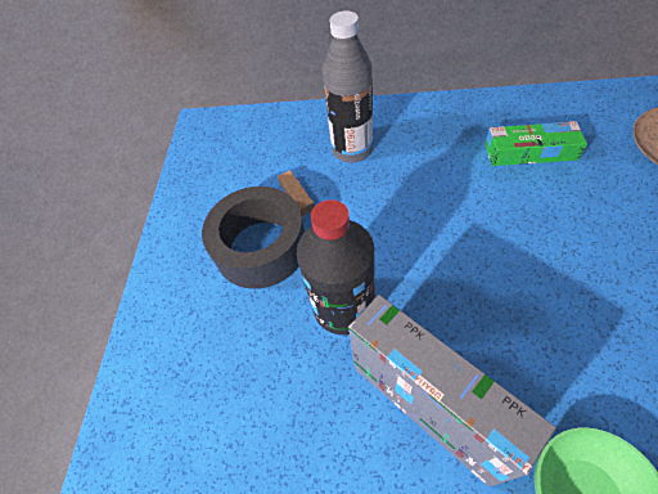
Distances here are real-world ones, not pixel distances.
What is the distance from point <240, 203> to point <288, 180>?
0.081 m
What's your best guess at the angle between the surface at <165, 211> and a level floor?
0 deg
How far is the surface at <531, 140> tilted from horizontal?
2 deg
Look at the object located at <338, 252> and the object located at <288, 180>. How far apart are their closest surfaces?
0.102 m
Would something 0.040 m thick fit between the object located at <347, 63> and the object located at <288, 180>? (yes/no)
yes
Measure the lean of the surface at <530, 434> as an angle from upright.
90 deg
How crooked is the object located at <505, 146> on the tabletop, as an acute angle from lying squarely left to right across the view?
0 deg
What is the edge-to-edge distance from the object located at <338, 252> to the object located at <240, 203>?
0.039 m
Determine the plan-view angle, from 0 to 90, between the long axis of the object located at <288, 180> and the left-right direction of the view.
61 deg
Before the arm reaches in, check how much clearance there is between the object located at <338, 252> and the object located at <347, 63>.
0.182 m
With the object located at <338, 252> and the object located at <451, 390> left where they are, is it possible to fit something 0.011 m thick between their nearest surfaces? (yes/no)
yes
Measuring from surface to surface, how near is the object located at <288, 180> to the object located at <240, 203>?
0.008 m
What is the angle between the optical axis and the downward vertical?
34 deg
